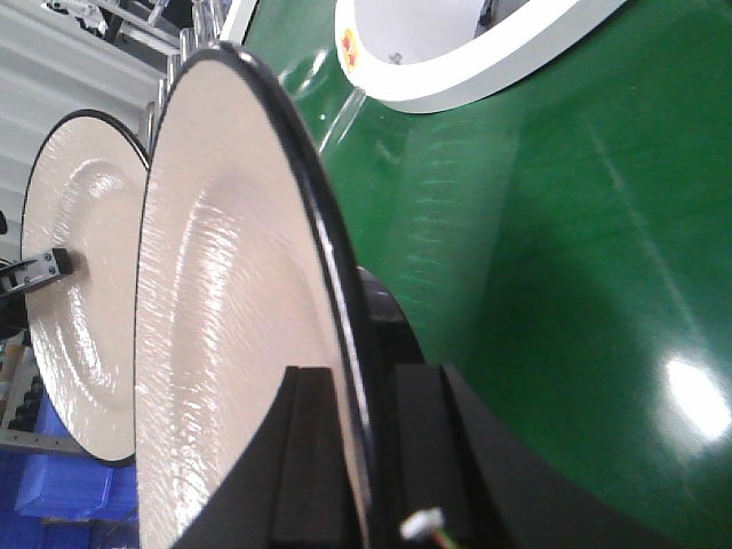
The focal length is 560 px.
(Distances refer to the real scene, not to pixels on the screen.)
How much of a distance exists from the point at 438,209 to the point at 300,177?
0.425m

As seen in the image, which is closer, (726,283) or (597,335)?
(726,283)

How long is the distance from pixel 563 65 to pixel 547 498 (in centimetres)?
45.4

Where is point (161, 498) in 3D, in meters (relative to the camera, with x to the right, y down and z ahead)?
(-0.081, 0.098, 0.231)

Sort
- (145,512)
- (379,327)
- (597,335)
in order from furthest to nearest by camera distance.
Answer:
(597,335) > (145,512) > (379,327)

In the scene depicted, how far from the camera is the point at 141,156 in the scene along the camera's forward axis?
0.324 meters

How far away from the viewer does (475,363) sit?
1.429 ft

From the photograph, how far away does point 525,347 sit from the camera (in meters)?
0.403

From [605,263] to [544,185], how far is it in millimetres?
89

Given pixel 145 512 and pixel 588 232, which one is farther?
pixel 588 232

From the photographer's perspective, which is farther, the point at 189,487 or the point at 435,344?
the point at 435,344

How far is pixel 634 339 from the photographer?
1.116 ft

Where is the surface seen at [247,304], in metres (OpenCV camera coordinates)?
(-0.039, 0.017, 0.194)

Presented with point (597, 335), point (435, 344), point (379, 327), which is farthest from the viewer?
point (435, 344)

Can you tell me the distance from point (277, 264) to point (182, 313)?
79 millimetres

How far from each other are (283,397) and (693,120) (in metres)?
0.358

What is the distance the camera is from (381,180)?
64.1cm

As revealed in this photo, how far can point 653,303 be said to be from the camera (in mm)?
338

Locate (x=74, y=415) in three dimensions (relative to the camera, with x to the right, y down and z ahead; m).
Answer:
(-0.196, 0.109, 0.390)

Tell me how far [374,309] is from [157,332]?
0.378 ft

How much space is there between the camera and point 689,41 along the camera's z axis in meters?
0.381

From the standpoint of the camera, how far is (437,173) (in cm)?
55.6

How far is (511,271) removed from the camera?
17.20 inches
